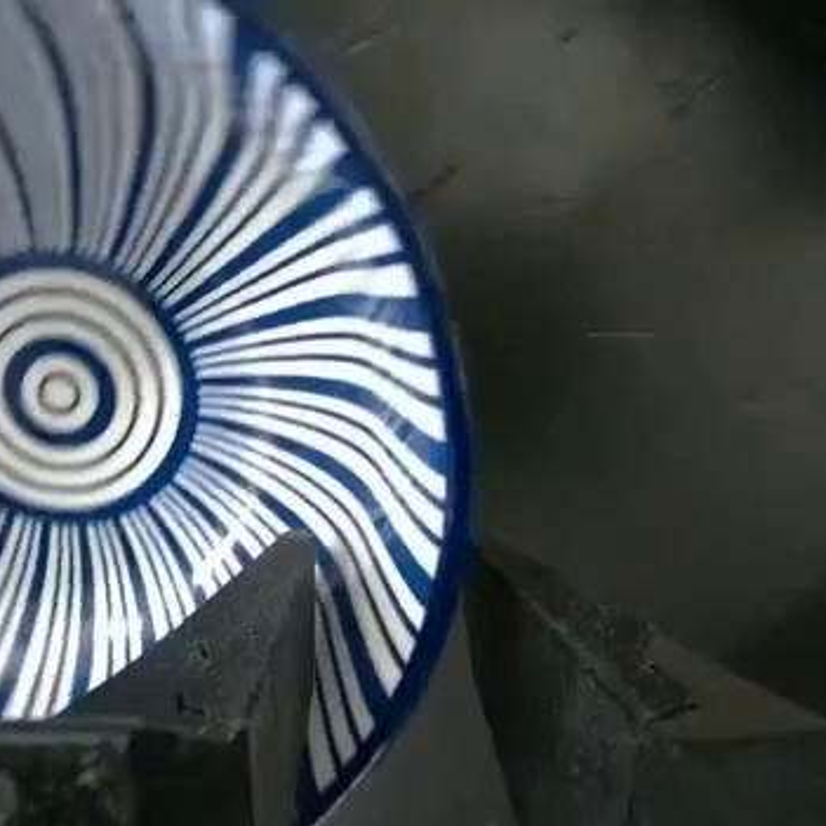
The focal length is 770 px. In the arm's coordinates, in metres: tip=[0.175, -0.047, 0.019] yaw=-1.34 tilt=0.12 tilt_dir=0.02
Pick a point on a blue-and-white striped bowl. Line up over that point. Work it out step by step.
Blue-and-white striped bowl: at (55, 387)
Where the gripper would land: (392, 563)
Error right in the image ≈ -0.053 m
Error up in the image ≈ 0.022 m
Image right, in the arm's axes = (cos(yaw), sin(yaw)) = (cos(-1.34), sin(-1.34)) = (0.229, -0.973)
Image up, in the arm's axes = (-sin(yaw), cos(yaw)) = (0.973, 0.229)
Move = error right · image right + error up · image up = -0.053 · (0.229, -0.973) + 0.022 · (0.973, 0.229) = (0.009, 0.057) m
New position = tip + move = (0.175, -0.047) + (0.009, 0.057) = (0.184, 0.010) m
Length of the move = √(0.009² + 0.057²) = 0.058 m
Already lined up (within 0.02 m)? 0.058 ≥ 0.02, so no
